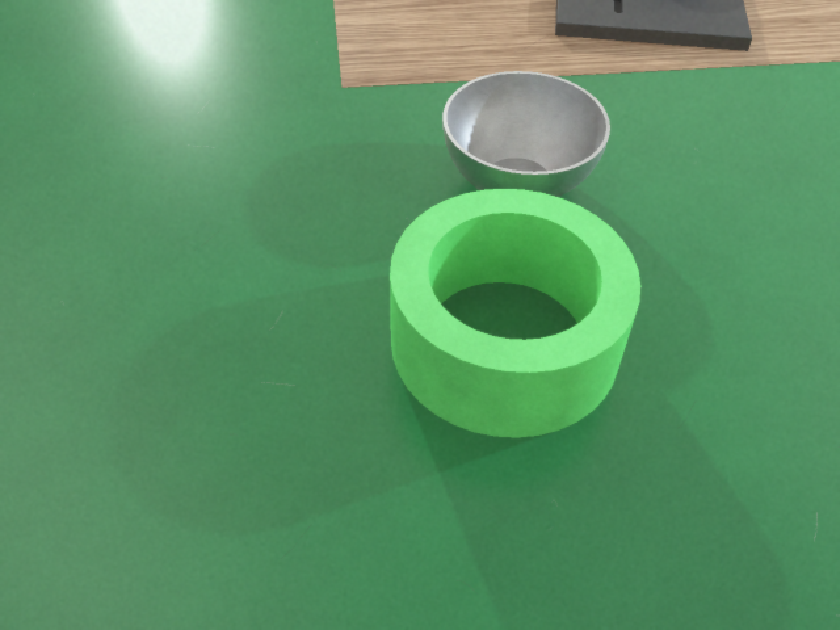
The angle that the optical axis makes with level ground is 50 degrees.
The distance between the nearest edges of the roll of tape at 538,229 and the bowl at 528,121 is 0.7 inches.
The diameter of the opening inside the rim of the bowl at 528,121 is 3.3 inches.
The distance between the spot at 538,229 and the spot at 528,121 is 4.5 inches.
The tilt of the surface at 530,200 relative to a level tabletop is 0 degrees.
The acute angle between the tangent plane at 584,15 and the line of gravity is 90 degrees.
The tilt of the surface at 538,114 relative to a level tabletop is 60 degrees.
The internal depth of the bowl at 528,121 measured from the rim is 1.6 inches.
